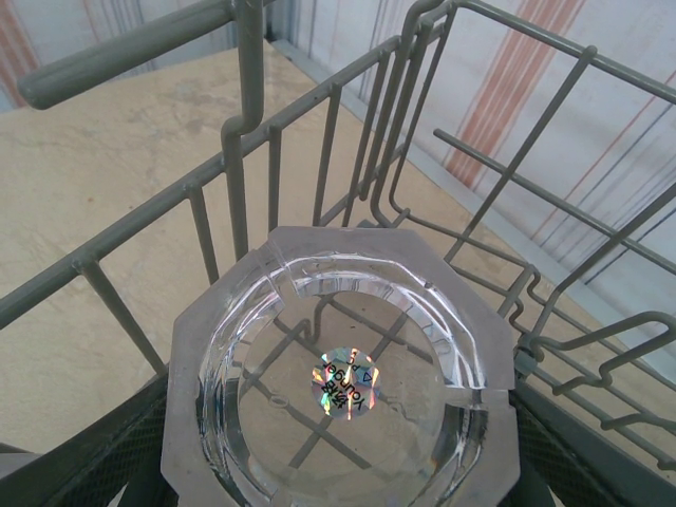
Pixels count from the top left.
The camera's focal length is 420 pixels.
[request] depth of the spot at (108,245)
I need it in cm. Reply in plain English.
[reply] In camera coordinates, the spot at (108,245) has a depth of 9.1 cm.
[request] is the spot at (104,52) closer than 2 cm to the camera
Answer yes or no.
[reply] No
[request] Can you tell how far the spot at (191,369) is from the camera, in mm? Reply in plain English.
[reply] The estimated depth of the spot at (191,369) from the camera is 76 mm.
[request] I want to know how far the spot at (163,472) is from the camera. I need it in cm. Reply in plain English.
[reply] Measured from the camera, the spot at (163,472) is 6.7 cm away.
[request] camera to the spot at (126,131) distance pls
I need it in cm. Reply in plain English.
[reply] Measured from the camera, the spot at (126,131) is 34.0 cm away.
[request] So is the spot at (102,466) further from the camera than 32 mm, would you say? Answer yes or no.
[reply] Yes
